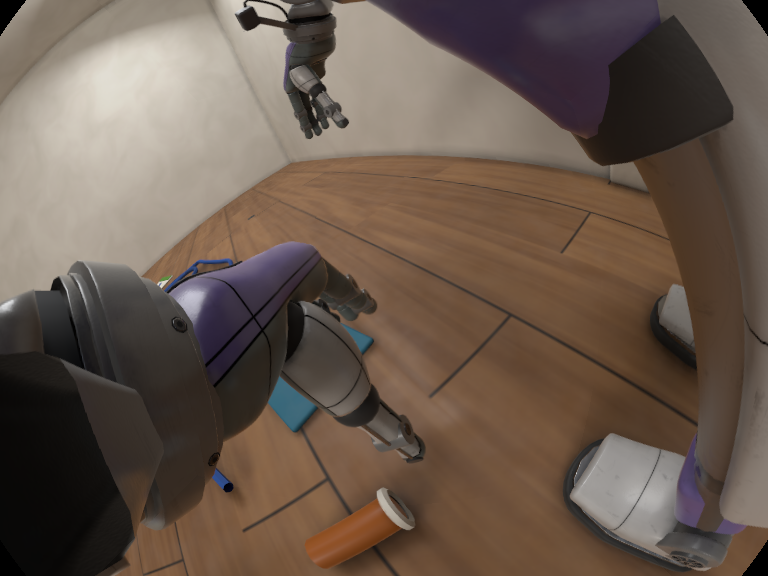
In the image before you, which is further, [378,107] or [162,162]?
[162,162]

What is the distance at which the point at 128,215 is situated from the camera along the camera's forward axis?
1.571 meters

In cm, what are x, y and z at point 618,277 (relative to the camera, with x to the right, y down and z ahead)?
(31.1, -1.4, 27.5)

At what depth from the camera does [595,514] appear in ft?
0.350

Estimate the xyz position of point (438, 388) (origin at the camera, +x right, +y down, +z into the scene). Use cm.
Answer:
(5.8, 10.8, 27.9)

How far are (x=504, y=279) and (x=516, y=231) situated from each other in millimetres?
119

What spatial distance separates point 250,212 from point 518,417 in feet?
4.801

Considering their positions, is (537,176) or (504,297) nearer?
(504,297)

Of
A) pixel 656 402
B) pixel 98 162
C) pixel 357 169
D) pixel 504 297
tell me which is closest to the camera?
pixel 656 402

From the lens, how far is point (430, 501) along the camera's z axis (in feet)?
0.633

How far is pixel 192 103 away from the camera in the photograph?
153.7cm

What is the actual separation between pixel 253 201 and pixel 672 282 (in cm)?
184.4

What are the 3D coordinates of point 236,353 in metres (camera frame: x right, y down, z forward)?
(-0.034, 0.015, 0.057)

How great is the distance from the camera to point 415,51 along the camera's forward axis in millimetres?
590

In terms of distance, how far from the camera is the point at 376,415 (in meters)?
0.111

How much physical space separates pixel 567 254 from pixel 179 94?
8.907 ft

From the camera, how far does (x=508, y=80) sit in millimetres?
32

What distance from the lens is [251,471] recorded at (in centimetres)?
26.6

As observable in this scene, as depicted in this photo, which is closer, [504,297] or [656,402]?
[656,402]

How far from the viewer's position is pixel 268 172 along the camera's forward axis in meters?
2.183

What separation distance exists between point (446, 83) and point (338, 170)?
0.702m

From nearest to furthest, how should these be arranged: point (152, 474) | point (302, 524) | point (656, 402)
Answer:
point (152, 474) → point (656, 402) → point (302, 524)

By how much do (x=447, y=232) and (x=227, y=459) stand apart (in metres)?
0.514
